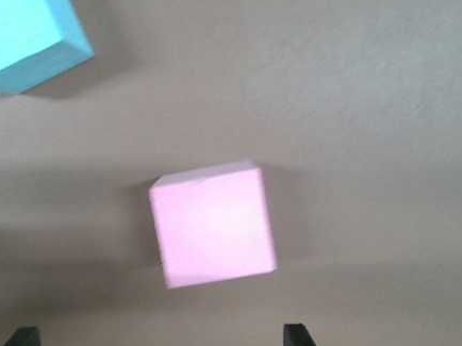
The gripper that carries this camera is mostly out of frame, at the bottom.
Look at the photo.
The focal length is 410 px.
Q1. In the camera's picture, would you move the gripper up or down to point at the light blue block located at (9, 16)?
A1. Up

Q2. Compute the lateral displacement of the light blue block located at (9, 16) from the center of the fingertips.
A2. Left 8.4 cm

Q3. Would a 12 cm advance of the TCP along its approach vector fall short of the light blue block located at (9, 16)?
A3. Nope

